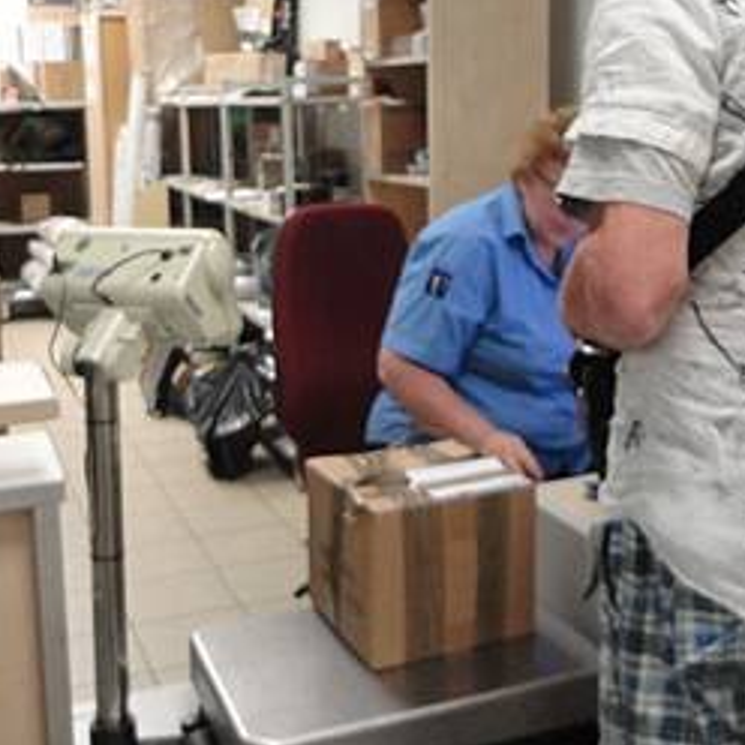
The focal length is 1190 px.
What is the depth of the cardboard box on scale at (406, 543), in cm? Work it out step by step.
Edges: (306, 556), (537, 556)
True size: about 26.1 cm
Size in the image = 537 - 306 = 231 px
Depth = focal length * true size / size in the image = 1190 * 26.1 / 231 = 134.5 cm
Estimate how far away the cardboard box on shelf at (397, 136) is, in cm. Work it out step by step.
Edges: (386, 97), (386, 174)
True size: about 28.2 cm
Size in the image = 174 - 97 = 77 px
Depth = focal length * true size / size in the image = 1190 * 28.2 / 77 = 435.8 cm
